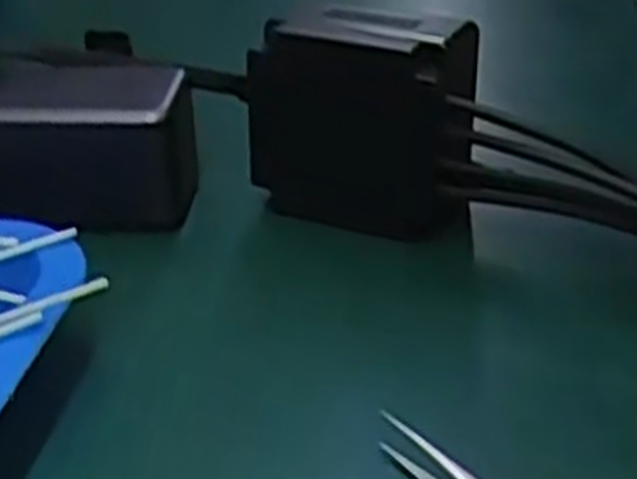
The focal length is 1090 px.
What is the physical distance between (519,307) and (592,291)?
0.028 m

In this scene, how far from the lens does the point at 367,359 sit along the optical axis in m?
0.356

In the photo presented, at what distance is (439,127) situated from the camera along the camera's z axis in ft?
1.295

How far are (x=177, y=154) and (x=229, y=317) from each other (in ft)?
0.265

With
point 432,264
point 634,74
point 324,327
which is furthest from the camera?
point 634,74

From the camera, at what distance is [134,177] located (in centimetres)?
41.7

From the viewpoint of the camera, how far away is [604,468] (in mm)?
319

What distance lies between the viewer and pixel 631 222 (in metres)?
0.381

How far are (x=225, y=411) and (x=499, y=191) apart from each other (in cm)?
13.6

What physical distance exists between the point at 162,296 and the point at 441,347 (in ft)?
0.342

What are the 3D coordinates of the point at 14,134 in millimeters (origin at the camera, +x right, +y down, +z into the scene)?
(-115, -40, 414)

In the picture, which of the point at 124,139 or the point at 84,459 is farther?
the point at 124,139

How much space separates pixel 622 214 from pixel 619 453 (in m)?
0.094

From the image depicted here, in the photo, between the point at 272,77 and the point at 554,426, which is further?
the point at 272,77

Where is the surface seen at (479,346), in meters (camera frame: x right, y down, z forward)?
(0.054, 0.036, 0.365)

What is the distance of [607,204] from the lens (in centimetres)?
38.3

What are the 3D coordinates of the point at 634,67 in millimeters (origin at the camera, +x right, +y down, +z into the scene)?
(171, -93, 593)

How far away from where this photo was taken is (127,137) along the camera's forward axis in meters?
0.409

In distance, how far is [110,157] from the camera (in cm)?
41.5

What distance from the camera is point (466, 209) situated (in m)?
0.410

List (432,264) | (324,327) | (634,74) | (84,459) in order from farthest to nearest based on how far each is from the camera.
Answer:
1. (634,74)
2. (432,264)
3. (324,327)
4. (84,459)

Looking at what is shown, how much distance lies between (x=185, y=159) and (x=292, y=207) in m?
0.047

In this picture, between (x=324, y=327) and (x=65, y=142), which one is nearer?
(x=324, y=327)
